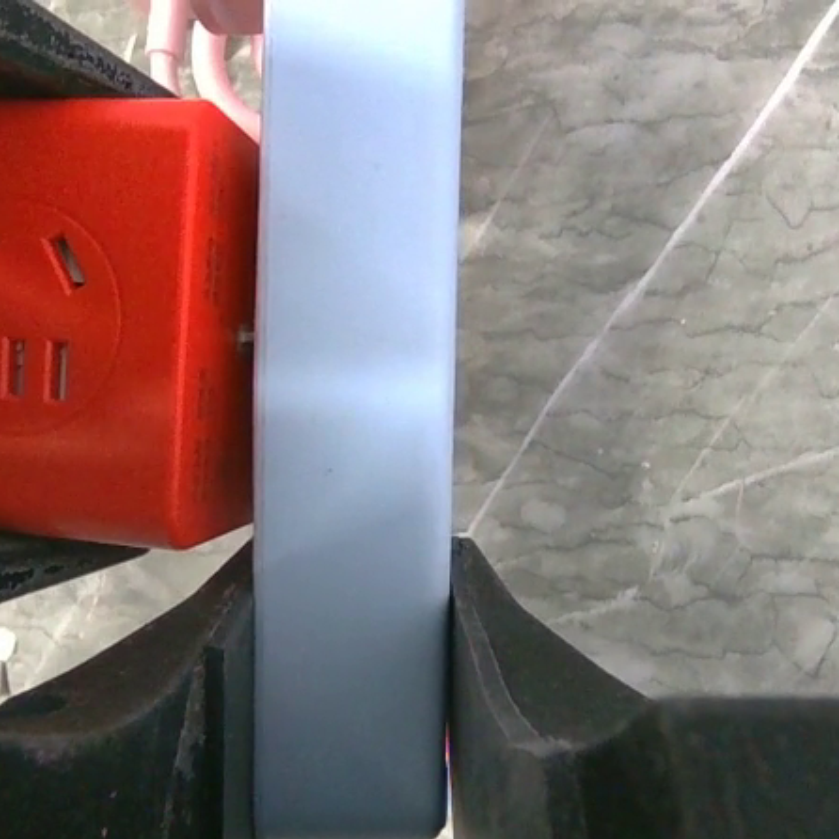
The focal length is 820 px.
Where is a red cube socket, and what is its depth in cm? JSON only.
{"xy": [34, 226], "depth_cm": 10.4}
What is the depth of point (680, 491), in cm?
17.8
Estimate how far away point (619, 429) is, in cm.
18.4
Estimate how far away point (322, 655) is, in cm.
11.0
